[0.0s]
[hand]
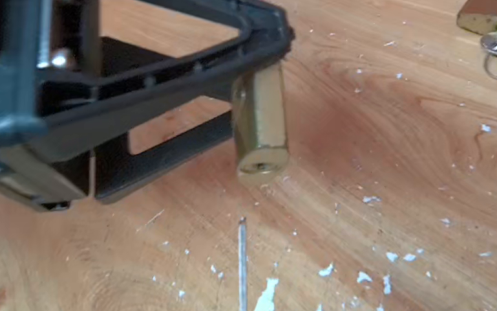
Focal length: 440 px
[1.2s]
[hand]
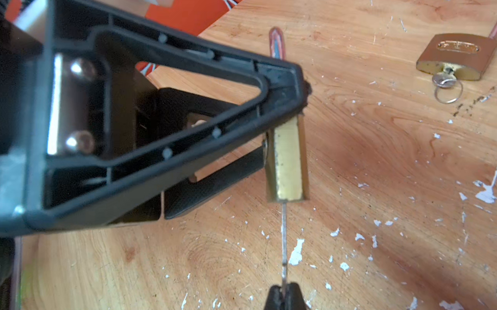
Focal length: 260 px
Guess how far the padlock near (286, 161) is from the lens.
around 3.4 inches

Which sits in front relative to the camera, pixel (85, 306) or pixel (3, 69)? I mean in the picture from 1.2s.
pixel (3, 69)

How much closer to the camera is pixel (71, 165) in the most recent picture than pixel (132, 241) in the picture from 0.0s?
7.7 inches

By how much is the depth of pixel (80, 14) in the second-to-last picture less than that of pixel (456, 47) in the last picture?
3.9 inches

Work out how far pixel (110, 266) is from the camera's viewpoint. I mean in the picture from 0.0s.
around 10.4 inches

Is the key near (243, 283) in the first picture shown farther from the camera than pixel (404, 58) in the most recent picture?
nope

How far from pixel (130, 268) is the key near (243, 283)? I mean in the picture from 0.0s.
around 2.9 inches

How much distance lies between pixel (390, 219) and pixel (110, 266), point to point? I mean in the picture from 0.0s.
around 6.4 inches

